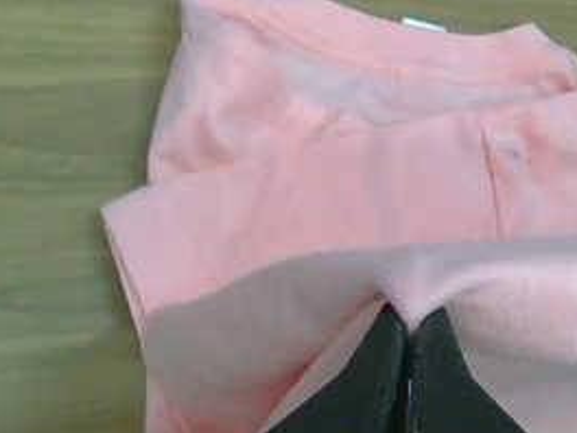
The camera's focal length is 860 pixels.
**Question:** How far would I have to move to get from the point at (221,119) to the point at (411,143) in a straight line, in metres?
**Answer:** 0.089 m.

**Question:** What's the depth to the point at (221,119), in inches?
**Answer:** 14.4 in.

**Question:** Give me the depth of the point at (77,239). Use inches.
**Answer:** 13.3 in.

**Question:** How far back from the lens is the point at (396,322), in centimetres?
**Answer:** 13.4 cm.

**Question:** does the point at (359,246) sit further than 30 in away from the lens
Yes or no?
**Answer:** No.

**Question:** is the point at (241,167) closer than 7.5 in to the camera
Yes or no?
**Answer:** No.

